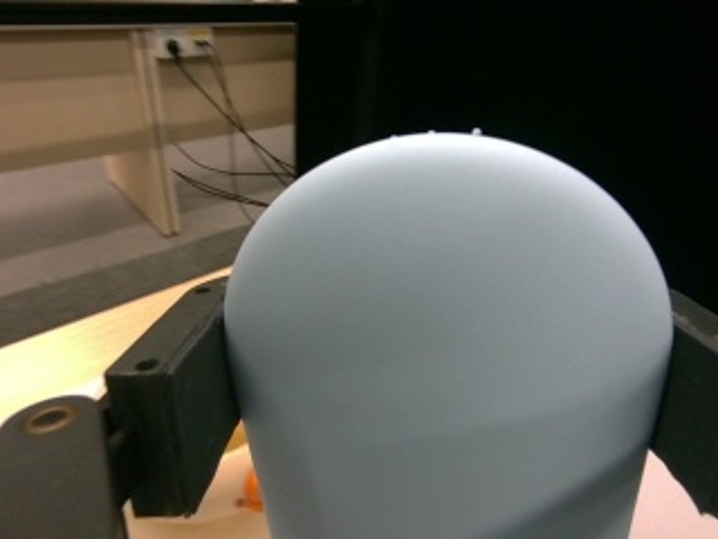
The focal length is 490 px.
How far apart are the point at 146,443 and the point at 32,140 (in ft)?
5.41

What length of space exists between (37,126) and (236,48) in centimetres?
64.3

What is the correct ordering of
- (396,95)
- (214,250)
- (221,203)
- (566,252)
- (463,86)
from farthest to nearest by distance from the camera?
(221,203), (214,250), (396,95), (463,86), (566,252)

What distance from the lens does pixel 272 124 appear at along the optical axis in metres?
1.86

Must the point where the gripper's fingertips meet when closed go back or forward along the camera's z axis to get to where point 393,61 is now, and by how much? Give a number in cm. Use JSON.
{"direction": "forward", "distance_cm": 120.6}

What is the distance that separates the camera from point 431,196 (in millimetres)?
73

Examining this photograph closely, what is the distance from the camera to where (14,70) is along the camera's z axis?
1307 millimetres

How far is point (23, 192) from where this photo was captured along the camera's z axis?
2.02m

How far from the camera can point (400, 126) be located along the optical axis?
1410 mm

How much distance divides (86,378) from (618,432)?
0.40m

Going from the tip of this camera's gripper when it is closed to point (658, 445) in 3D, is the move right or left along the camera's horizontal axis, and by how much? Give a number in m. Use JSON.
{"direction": "right", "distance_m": 0.037}

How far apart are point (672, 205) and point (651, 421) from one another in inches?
36.46

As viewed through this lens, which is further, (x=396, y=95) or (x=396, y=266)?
(x=396, y=95)

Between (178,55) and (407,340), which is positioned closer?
(407,340)

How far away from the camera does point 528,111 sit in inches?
41.66

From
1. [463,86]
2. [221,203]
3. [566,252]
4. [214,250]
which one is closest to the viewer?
[566,252]

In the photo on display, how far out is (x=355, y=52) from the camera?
133.1 cm

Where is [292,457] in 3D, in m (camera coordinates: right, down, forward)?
(-0.011, 0.031, 0.082)

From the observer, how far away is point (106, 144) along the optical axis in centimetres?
154.7

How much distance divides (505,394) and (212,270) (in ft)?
5.46

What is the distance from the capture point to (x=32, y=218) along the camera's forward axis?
1853mm

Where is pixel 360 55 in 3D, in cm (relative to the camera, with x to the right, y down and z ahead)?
(0.5, -58.7, 133.0)

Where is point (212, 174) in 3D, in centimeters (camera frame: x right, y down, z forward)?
(-66.3, -43.3, 224.5)

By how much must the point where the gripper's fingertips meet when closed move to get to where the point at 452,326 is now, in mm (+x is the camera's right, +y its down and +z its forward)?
(-2, 1, -41)

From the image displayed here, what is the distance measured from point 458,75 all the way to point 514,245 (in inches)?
48.65

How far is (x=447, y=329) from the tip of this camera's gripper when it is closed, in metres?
0.04
